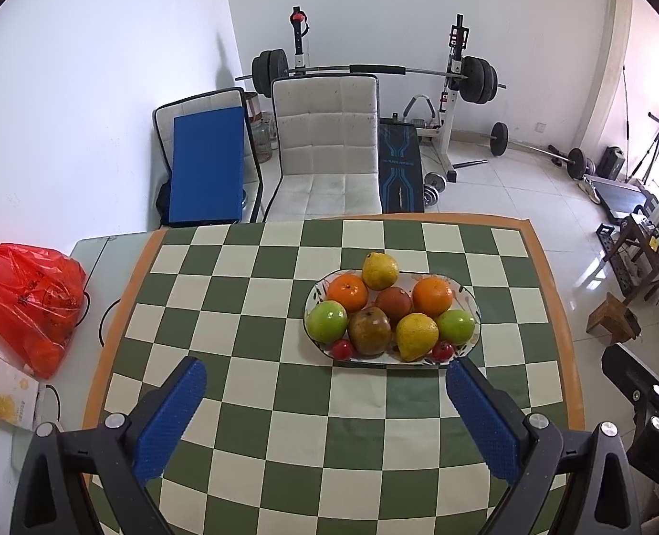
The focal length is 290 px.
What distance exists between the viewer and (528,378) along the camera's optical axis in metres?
0.37

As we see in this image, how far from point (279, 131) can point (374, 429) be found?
41.54 inches

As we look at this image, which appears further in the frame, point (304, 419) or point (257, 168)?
point (257, 168)

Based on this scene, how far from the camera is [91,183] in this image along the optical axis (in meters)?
0.67

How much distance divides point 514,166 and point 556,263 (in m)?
1.00

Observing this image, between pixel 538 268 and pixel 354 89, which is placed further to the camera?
pixel 354 89

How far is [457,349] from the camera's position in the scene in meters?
0.40

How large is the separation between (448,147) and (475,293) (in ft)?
6.65

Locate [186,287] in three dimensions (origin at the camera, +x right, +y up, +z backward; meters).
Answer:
(-0.273, -0.037, -0.511)

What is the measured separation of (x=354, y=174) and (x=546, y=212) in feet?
4.92

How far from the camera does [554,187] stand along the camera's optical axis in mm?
1807

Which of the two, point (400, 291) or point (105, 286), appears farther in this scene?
point (105, 286)

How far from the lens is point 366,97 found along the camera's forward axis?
3.066 ft

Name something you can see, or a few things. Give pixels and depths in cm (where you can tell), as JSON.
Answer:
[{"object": "green-and-cream checkered mat", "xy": [275, 426], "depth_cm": 36.3}, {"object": "red plastic bag", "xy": [27, 302]}, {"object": "worktop", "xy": [84, 247], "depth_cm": 60.8}, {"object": "oval plate", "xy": [468, 295], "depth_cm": 44.0}]

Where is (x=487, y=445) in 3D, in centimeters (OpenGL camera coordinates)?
(5.1, -5.6, -7.0)

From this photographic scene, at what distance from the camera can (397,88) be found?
1828mm

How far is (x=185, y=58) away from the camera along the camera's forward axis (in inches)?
41.55

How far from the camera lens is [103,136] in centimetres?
68.3
